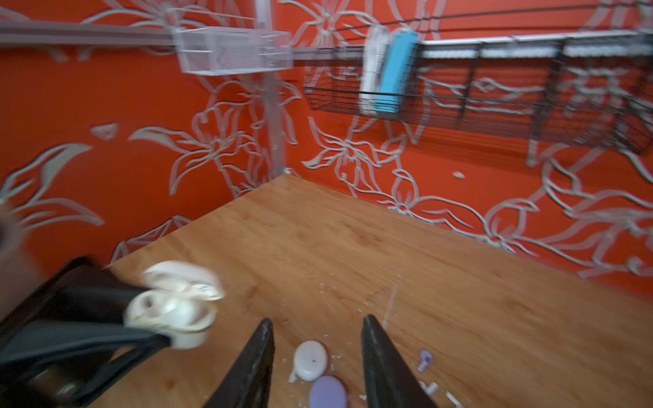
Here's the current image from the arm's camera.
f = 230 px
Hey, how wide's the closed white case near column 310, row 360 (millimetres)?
50 millimetres
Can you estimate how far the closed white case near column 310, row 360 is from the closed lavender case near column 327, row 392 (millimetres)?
Estimated: 42 millimetres.
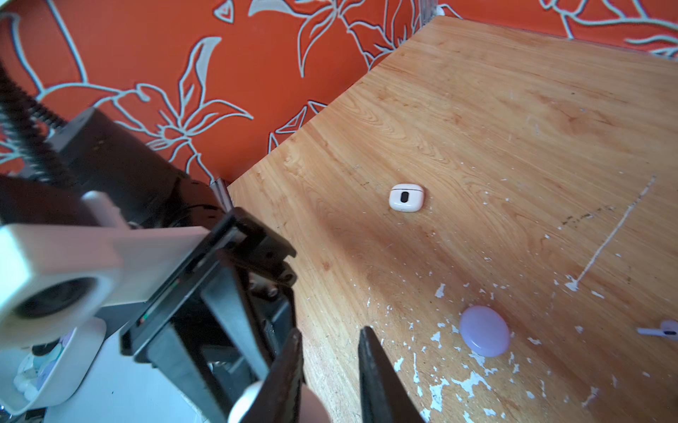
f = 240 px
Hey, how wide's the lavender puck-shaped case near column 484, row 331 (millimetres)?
49 millimetres
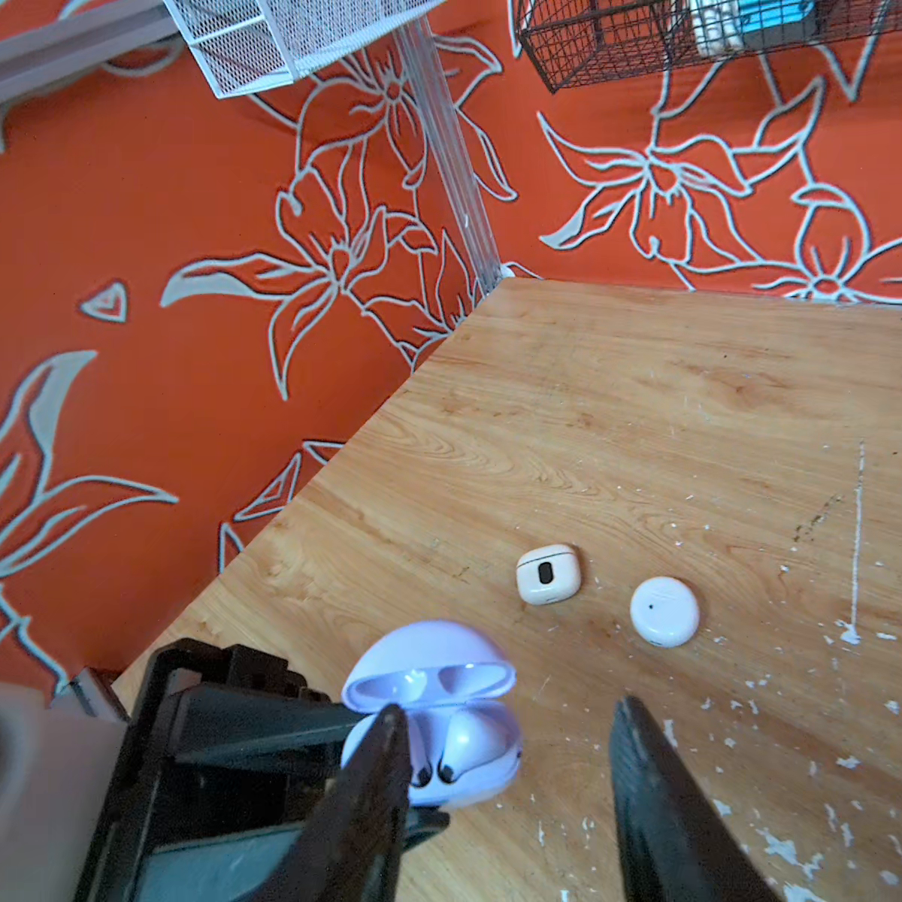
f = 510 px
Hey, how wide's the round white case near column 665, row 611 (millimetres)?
50 millimetres
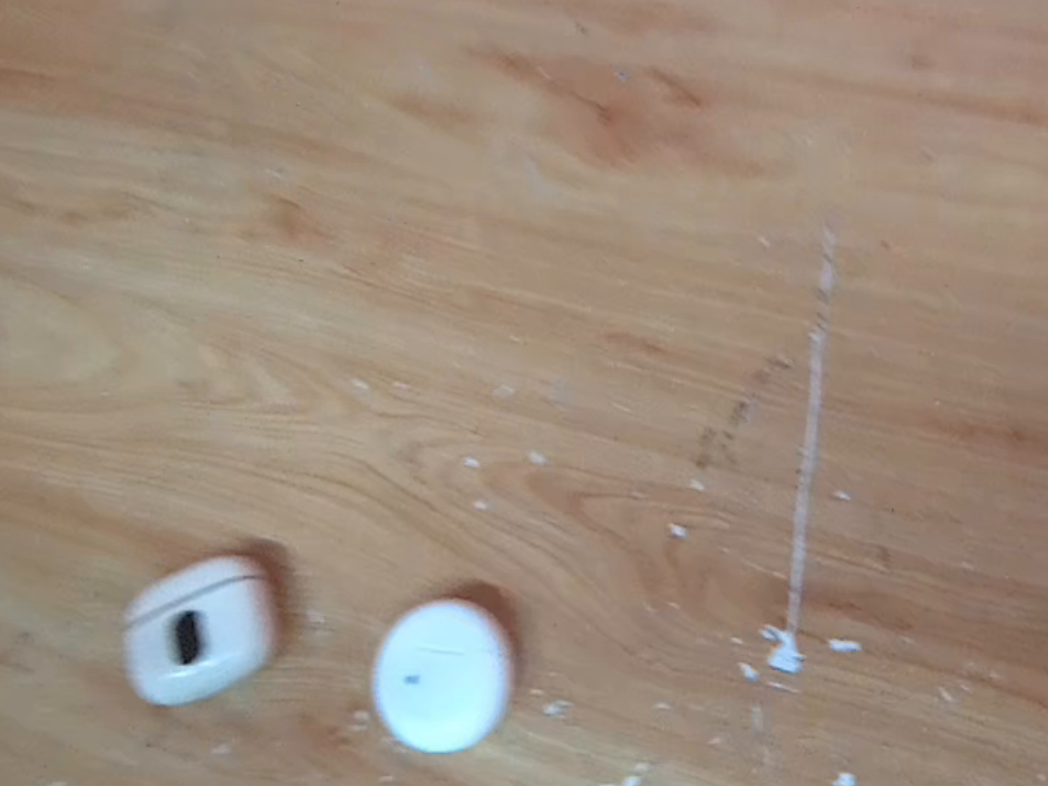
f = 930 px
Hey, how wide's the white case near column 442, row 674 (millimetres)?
50 millimetres
